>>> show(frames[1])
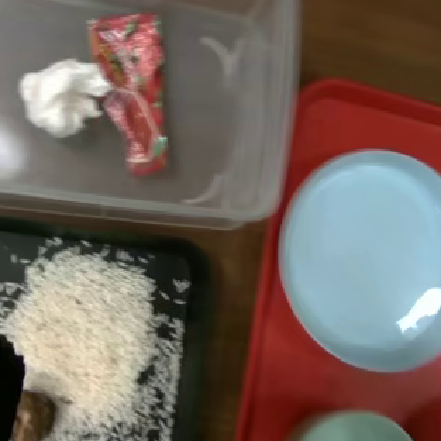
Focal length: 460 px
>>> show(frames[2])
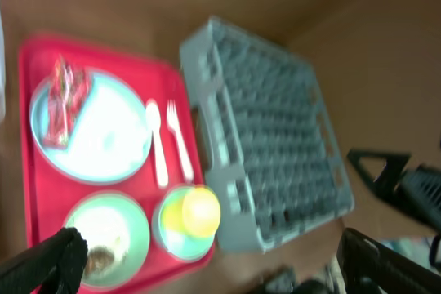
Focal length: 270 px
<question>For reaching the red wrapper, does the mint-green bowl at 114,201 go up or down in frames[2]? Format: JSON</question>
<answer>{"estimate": "up"}</answer>
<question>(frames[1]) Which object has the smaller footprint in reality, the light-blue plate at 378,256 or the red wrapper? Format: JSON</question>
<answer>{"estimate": "red wrapper"}</answer>
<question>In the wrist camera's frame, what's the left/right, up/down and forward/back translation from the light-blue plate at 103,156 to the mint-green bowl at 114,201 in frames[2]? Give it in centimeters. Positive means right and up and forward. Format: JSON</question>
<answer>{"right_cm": 3.2, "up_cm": -6.4, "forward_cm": -3.8}</answer>
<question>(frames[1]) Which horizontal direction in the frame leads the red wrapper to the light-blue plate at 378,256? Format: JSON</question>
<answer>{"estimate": "right"}</answer>
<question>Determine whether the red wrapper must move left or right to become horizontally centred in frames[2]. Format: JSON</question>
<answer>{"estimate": "right"}</answer>
